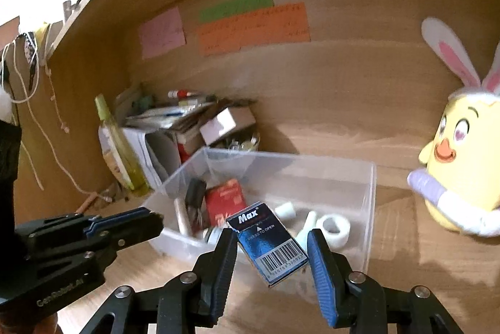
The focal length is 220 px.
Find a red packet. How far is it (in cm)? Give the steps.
Position in the image: (224, 200)
Edge pixels: (207, 211), (242, 194)
Span in pixels = sqrt((242 - 207)^2 + (211 - 194)^2) = 39 px
Actual span: about 5.6 cm
Depth = focal length * actual span / span in pixels = 220 * 5.6 / 39 = 31.6 cm
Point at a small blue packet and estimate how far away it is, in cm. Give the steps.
Position in the image: (270, 247)
Edge pixels: (247, 254), (285, 228)
Span in pixels = sqrt((285 - 247)^2 + (254 - 228)^2) = 46 px
Actual span: about 2.6 cm
Depth = focal length * actual span / span in pixels = 220 * 2.6 / 46 = 12.4 cm
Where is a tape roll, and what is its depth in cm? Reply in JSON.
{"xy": [335, 226], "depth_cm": 25.2}
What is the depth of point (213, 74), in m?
0.38
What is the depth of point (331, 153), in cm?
38.5
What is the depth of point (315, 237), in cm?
10.8
